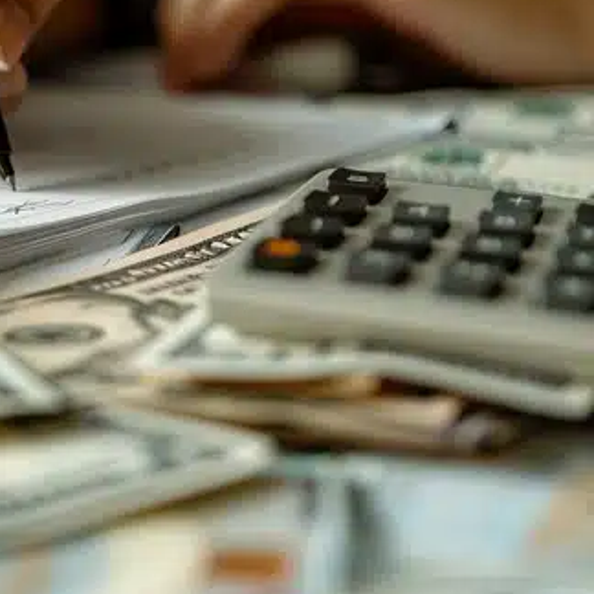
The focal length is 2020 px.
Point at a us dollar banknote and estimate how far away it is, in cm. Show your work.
Location: (110, 305)
Endpoints: (4, 345), (264, 213)
Size in the image = √((264 − 4)² + (345 − 213)²) = 292 px
Actual size ≈ 6.6 cm
Depth = focal length × actual size / size in the image = 2020 × 6.6 / 292 = 45.7 cm
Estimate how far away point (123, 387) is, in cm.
41.4
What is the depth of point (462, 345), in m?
0.410
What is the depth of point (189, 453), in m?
0.392
